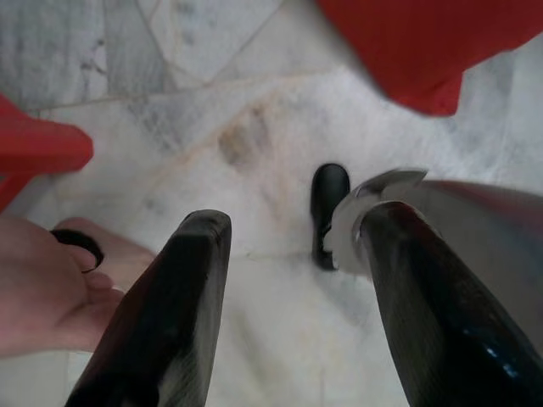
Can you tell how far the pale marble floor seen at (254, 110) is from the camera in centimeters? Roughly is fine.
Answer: The distance between the camera and the pale marble floor seen at (254, 110) comes out to 60 cm.
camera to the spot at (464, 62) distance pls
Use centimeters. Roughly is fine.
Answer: In camera coordinates, the spot at (464, 62) has a depth of 46 cm.
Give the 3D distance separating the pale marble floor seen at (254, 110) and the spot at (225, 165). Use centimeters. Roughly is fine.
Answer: The spot at (225, 165) lies at a distance from the pale marble floor seen at (254, 110) of about 11 cm.
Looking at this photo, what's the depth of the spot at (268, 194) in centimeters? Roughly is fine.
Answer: Along the camera's viewing axis, the spot at (268, 194) is 61 cm out.
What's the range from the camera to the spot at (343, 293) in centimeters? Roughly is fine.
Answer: From where the picture was taken, the spot at (343, 293) is about 63 cm away.
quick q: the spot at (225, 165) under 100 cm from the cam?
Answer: yes
